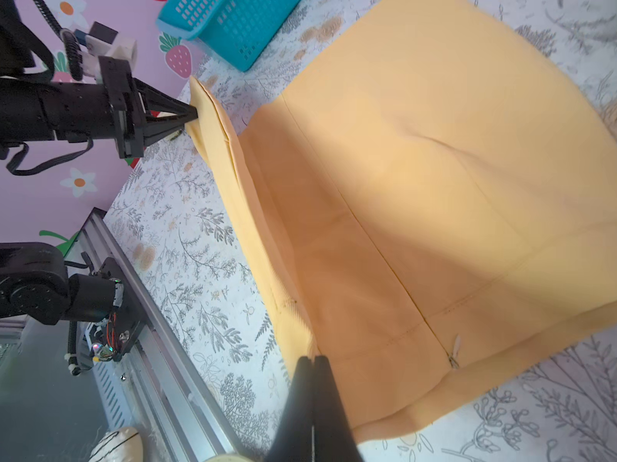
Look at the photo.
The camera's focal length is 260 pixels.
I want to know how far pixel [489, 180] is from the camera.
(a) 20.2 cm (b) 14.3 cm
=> (a) 20.2 cm
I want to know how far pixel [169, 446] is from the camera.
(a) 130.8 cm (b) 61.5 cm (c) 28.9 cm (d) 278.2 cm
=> (c) 28.9 cm
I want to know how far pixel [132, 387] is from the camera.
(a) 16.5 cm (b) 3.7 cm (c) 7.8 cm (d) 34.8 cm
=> (d) 34.8 cm
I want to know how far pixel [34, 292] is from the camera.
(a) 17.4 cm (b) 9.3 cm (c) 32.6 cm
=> (c) 32.6 cm
